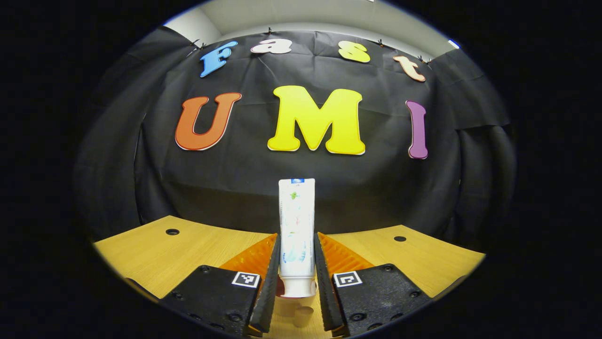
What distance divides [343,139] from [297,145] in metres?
0.157

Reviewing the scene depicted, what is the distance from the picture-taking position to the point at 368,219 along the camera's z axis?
0.493 meters

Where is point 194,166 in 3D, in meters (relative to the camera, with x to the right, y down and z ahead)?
(-0.369, -0.027, 0.438)

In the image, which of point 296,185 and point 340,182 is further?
point 340,182

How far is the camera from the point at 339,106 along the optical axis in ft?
1.622

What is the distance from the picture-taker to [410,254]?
10.90 inches

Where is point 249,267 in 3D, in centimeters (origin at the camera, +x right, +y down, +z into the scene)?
(-3.2, 6.8, 7.4)

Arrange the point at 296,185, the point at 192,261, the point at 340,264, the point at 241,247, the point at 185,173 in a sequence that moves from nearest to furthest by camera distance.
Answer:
the point at 340,264, the point at 296,185, the point at 192,261, the point at 241,247, the point at 185,173

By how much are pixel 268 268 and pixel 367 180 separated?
48.6 centimetres

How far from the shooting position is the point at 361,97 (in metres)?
0.508

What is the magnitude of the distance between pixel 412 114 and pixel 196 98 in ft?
3.176

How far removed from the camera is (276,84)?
19.13 inches

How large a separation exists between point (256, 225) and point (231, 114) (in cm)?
44.9

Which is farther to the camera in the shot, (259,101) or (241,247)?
(259,101)

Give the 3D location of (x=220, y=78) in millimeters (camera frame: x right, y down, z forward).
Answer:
(-350, -475, 472)

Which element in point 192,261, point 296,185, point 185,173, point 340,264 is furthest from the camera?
point 185,173

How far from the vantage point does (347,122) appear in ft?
1.610

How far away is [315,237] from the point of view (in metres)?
0.127

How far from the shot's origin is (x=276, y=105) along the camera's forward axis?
481mm

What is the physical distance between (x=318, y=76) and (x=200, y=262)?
2.615 feet

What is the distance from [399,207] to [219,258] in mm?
635

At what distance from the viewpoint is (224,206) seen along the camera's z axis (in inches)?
17.53

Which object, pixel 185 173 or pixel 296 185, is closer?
pixel 296 185
